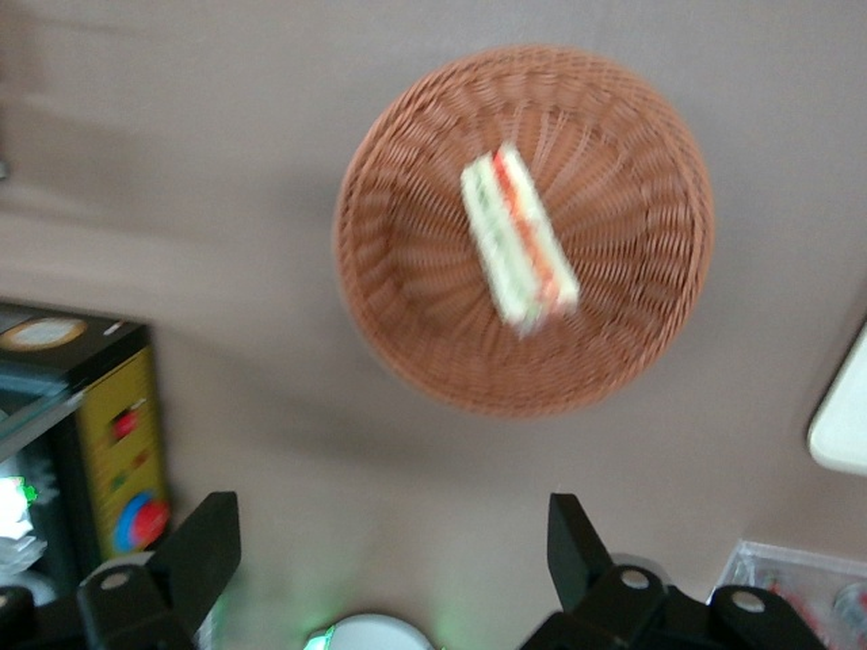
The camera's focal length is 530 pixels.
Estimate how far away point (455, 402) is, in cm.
46.4
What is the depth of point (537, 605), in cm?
63.2
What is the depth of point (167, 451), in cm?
59.9
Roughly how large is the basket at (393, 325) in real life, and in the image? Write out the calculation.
Real size: about 29.0 cm
Edges: (335, 231), (713, 231)
Size in pixels = 713 - 335 = 378 px
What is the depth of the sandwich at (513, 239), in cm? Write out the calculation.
Real size: about 5.6 cm
Edges: (479, 255), (550, 224)
Size in pixels = sqrt((550 - 479)^2 + (255 - 224)^2) = 77 px
Distance from the camera = focal length * real size / size in pixels = 530 * 5.6 / 77 = 38.5 cm
